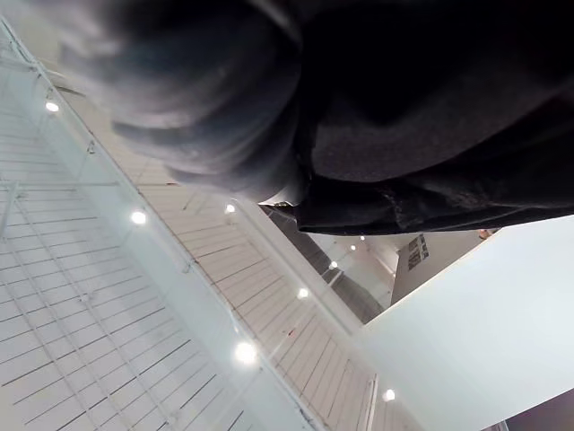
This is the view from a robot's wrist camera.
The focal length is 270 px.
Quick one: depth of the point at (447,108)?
Somewhere near 8.4cm.
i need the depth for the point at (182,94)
I'd estimate 5.0cm.
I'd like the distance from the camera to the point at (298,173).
I'd say 9.6cm.
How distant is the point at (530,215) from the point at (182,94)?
About 15.2cm.
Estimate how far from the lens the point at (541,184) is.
It's 10.4cm away.
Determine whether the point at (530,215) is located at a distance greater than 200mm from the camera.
no
